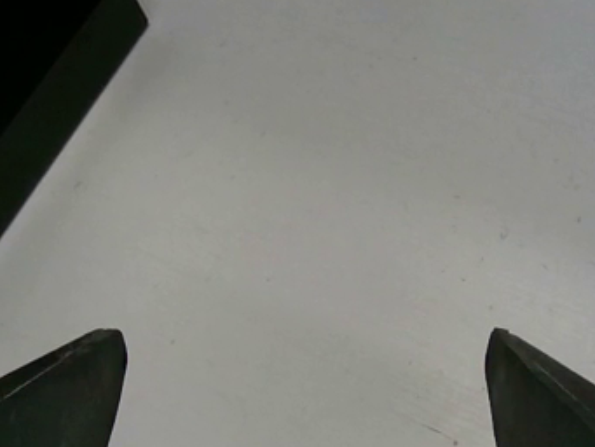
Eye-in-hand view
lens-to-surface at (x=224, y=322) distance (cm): 43.4
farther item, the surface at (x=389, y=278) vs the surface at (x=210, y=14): surface at (x=210, y=14)
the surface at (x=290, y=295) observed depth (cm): 43.3
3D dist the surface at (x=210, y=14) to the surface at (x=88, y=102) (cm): 11.6
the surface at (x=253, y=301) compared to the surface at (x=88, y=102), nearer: surface at (x=253, y=301)
